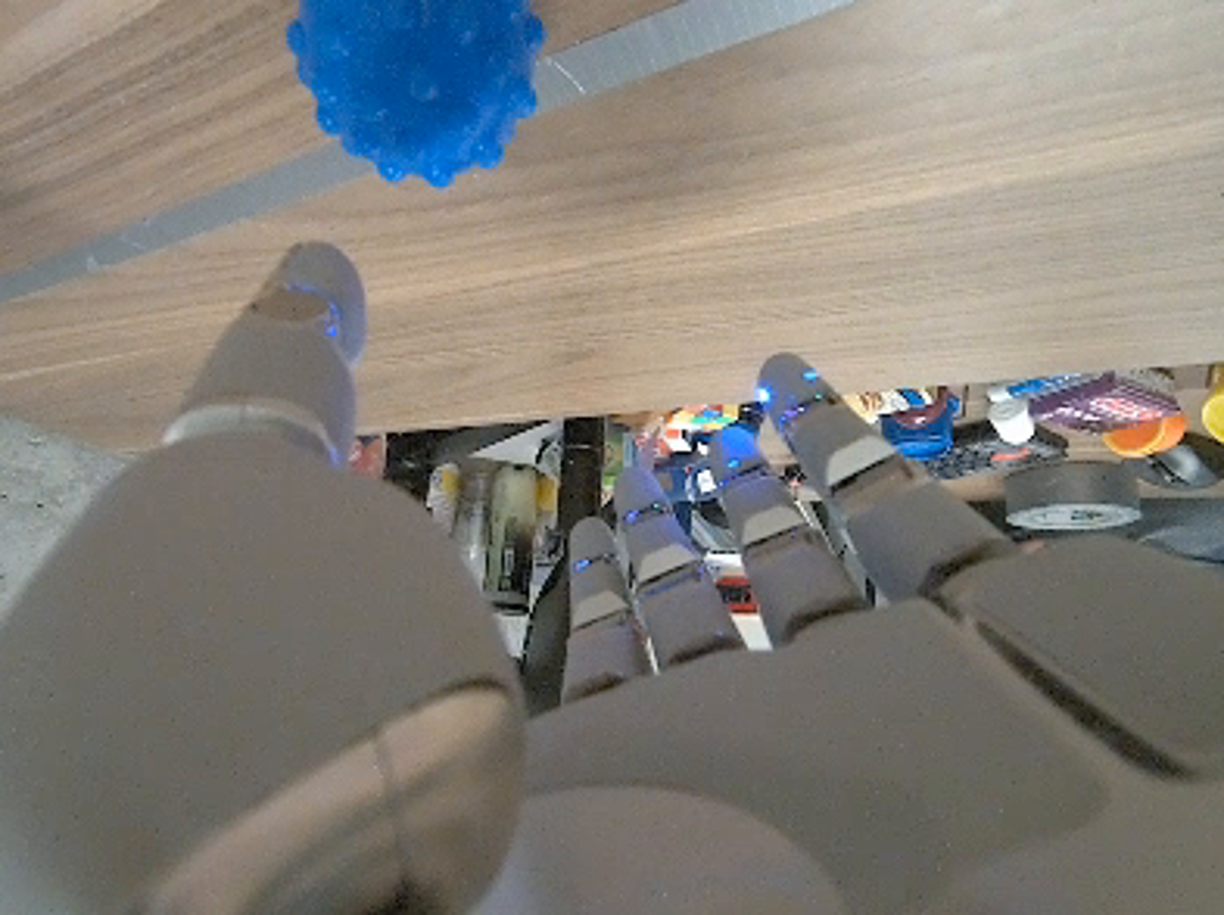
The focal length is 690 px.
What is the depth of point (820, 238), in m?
0.304
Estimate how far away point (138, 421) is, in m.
0.697
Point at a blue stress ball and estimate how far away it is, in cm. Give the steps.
Pixel: (415, 35)
Endpoints: (299, 15), (537, 47)
Apparent size = √((537 - 299)² + (47 - 15)²) = 240 px
Real size ≈ 5.9 cm
Distance = focal length × real size / apparent size = 690 × 5.9 / 240 = 17.0 cm
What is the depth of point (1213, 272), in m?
0.299
